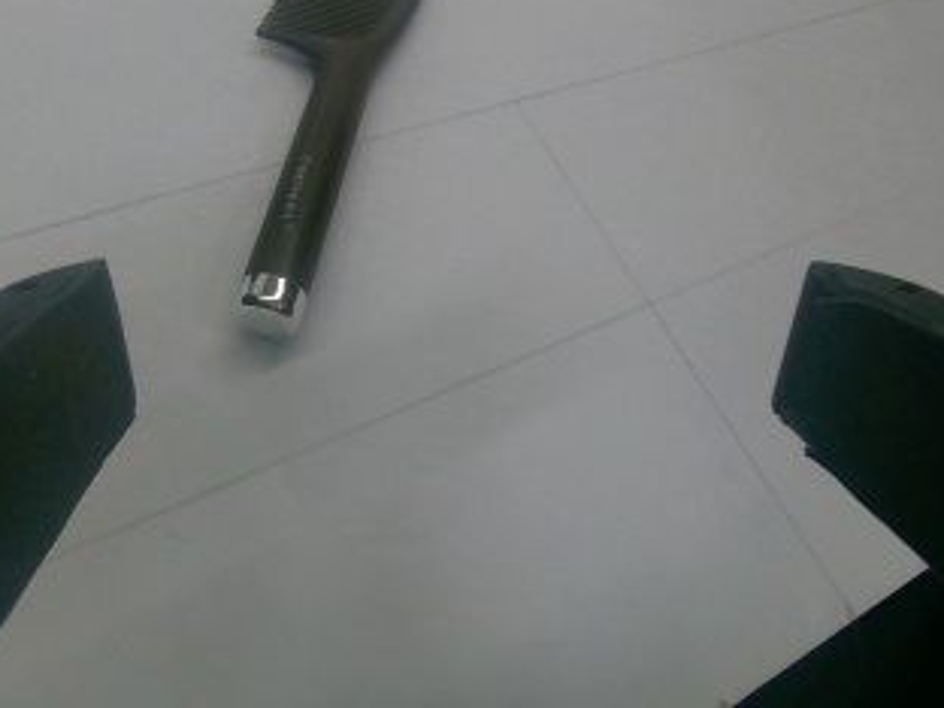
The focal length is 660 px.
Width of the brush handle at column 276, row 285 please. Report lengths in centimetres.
1.6 cm
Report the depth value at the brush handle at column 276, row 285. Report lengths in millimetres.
176 mm
